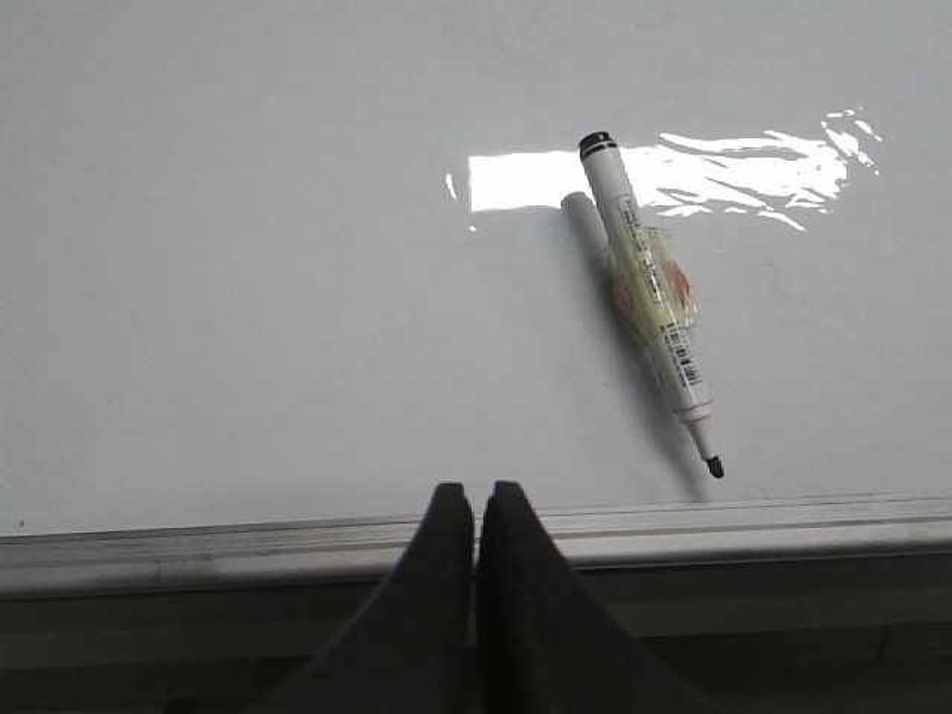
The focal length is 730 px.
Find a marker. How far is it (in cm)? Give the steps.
Pixel: (629, 238)
Opposite edges: (593, 133), (714, 476)
Size in the image = √((714 − 593)² + (476 − 133)²) = 364 px
Physical size ≈ 13.6 cm
Distance from the camera = focal length × physical size / size in the image = 730 × 13.6 / 364 = 27.3 cm
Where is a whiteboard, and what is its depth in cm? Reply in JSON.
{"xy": [302, 289], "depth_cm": 29.3}
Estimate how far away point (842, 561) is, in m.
0.276
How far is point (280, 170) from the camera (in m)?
0.307
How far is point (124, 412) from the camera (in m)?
0.275
